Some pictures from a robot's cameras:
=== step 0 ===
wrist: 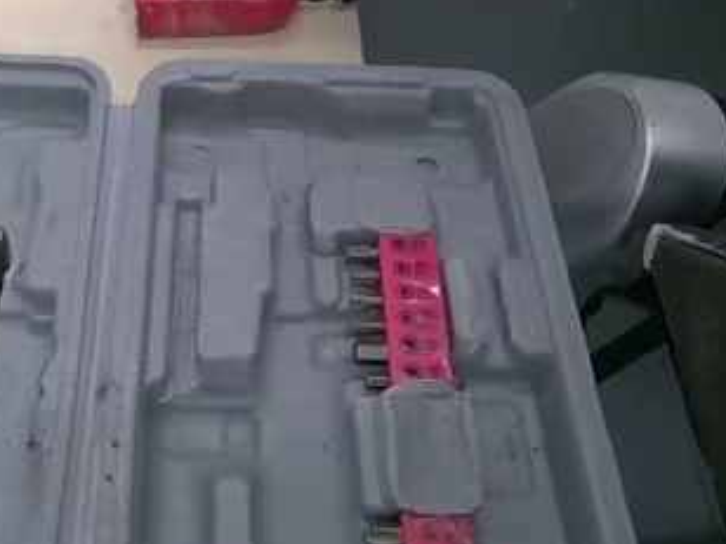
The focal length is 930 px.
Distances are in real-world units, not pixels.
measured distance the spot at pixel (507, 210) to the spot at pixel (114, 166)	122 mm
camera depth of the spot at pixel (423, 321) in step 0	268 mm
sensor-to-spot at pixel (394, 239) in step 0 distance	281 mm
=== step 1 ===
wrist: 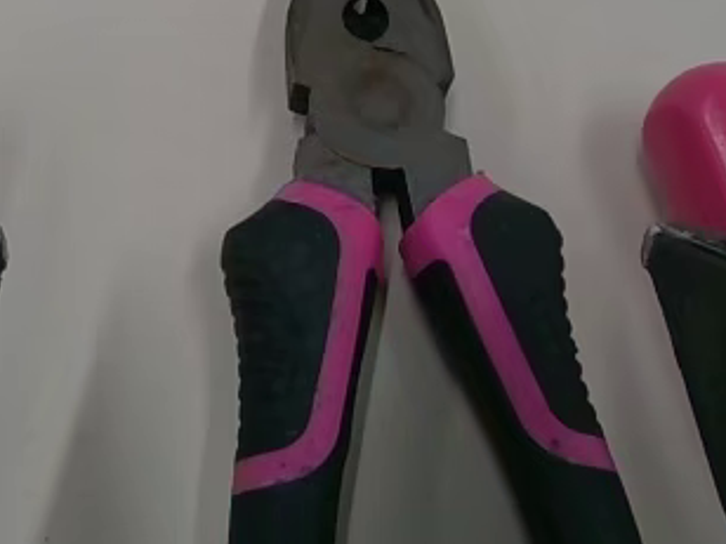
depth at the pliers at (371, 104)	146 mm
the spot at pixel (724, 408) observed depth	92 mm
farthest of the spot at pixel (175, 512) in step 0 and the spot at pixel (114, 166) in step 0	the spot at pixel (114, 166) in step 0
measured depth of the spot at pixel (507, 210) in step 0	295 mm
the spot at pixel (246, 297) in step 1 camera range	127 mm
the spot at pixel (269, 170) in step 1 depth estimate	156 mm
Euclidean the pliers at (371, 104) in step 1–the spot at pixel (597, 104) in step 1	43 mm
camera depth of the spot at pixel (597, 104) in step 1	164 mm
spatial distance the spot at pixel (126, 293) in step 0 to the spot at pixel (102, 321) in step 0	10 mm
